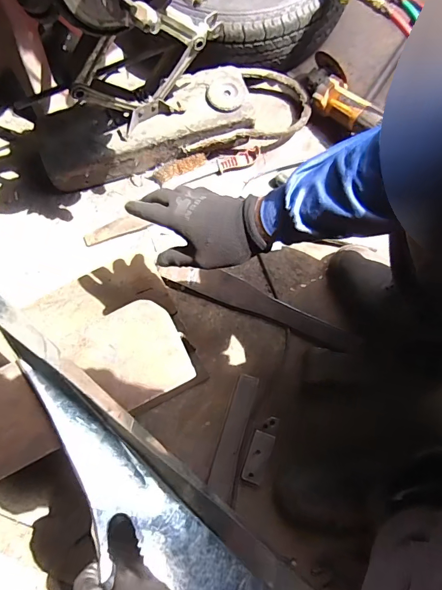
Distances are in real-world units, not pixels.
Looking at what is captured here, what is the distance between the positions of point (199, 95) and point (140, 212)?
0.41 m

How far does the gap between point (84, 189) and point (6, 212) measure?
0.17m

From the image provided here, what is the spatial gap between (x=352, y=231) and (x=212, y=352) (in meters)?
0.42

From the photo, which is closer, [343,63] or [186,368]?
[186,368]

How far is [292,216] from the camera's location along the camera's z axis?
1.278 ft

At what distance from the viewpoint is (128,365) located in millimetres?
484

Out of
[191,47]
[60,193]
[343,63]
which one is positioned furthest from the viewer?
[343,63]

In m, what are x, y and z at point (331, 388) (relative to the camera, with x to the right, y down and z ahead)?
(0.202, 0.170, 0.698)

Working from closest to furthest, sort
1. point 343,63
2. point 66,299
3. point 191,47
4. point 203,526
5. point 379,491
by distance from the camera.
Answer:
point 203,526, point 379,491, point 191,47, point 66,299, point 343,63

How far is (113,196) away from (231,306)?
13.75 inches

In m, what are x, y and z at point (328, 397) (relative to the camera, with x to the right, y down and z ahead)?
(0.195, 0.187, 0.695)

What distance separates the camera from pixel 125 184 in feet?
2.74

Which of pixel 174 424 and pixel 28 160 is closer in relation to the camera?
pixel 174 424

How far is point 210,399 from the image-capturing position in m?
0.71

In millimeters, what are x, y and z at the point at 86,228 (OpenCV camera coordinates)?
(-279, -138, 798)

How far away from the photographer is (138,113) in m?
0.73

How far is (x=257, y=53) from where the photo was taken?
2.669 feet

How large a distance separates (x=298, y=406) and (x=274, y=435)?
0.225 feet

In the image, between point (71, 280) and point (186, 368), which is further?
point (71, 280)

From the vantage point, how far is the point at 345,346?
72.4cm

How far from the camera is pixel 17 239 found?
805 mm

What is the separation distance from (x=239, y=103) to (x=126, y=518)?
2.392ft

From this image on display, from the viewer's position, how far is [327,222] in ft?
1.24
